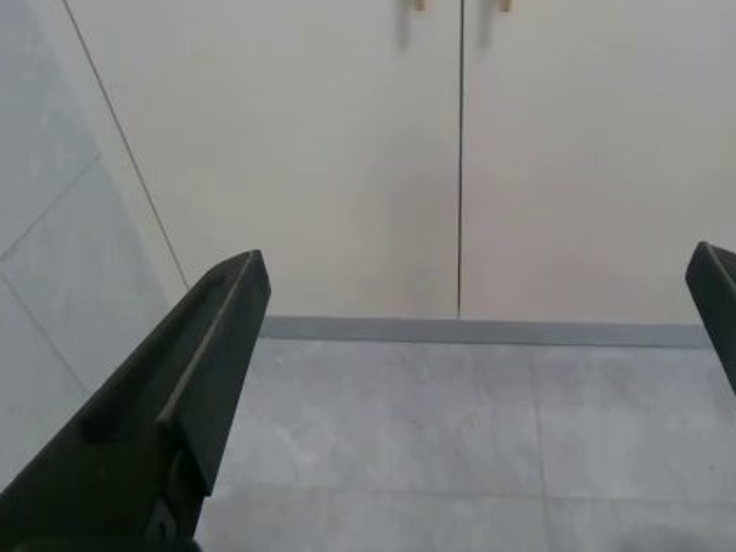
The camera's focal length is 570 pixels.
closer one? point x=140, y=255 / point x=0, y=145
Answer: point x=0, y=145
closer one? point x=528, y=142 / point x=586, y=453
Answer: point x=528, y=142
closer one? point x=37, y=0 / point x=663, y=496
Answer: point x=37, y=0
How far does point x=408, y=294 lie from the point of view of this shot in centimetres? Just the number.
Answer: 84.7
need distance point x=0, y=145 to point x=408, y=294
I need it in centimetres. Just the number.
Answer: 51.0
